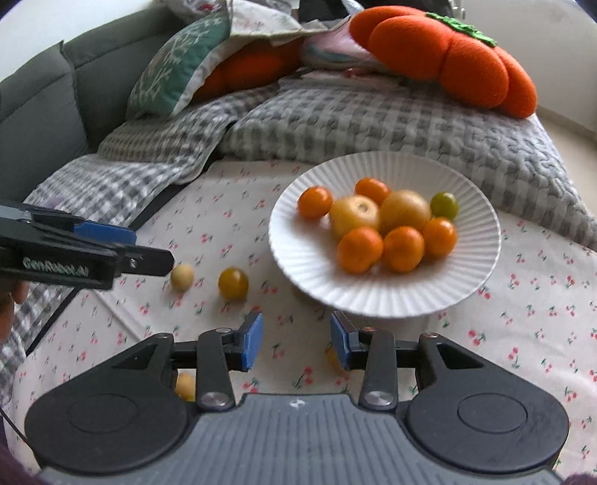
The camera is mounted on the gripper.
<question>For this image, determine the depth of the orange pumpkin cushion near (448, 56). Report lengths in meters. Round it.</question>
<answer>0.27m</answer>
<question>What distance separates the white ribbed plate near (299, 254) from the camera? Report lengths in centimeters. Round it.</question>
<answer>23cm</answer>
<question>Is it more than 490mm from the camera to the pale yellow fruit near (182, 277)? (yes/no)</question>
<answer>no</answer>
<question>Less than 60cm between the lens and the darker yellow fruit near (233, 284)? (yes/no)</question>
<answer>yes</answer>
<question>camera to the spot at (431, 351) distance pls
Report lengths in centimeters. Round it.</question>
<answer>7cm</answer>
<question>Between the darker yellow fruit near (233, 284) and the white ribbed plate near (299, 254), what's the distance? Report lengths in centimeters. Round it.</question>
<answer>6cm</answer>
